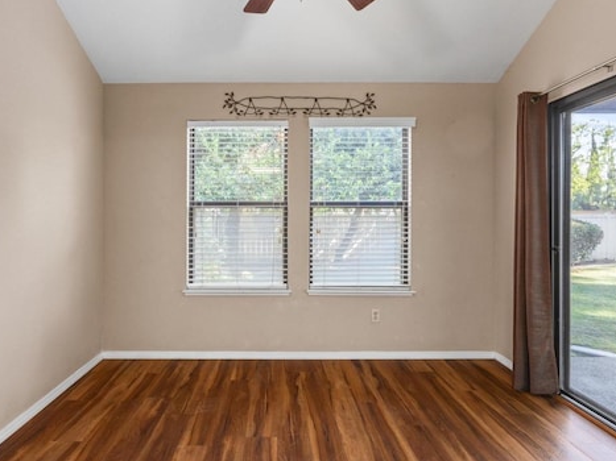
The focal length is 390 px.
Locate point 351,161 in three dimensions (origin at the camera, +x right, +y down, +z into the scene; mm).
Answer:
(393, -651, 3689)

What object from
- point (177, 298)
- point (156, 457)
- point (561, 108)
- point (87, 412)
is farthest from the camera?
point (177, 298)

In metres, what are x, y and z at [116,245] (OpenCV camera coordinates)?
(-1.79, 0.14, 3.54)

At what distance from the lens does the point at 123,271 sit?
3555mm

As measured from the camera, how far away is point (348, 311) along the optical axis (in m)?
3.73

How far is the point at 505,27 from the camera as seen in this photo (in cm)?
315

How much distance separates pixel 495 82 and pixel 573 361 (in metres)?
2.42

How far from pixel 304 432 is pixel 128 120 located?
9.82ft

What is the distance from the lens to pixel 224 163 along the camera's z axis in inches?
142

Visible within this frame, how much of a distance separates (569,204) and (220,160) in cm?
281

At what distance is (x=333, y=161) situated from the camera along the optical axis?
3.67 metres

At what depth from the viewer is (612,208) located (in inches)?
106

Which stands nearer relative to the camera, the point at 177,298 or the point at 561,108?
the point at 561,108

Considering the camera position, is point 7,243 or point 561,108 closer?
point 7,243

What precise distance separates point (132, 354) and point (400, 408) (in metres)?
2.39

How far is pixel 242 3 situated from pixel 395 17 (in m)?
1.17

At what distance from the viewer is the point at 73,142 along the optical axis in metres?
2.96

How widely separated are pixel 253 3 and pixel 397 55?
1681 millimetres

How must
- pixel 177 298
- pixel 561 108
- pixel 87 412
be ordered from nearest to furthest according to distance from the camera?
pixel 87 412 → pixel 561 108 → pixel 177 298

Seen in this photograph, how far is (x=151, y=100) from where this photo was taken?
3.52 m

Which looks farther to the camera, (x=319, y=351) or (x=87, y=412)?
(x=319, y=351)

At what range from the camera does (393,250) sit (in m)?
3.76

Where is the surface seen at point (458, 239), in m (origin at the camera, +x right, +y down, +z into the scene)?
(1.38, 0.07, 3.78)
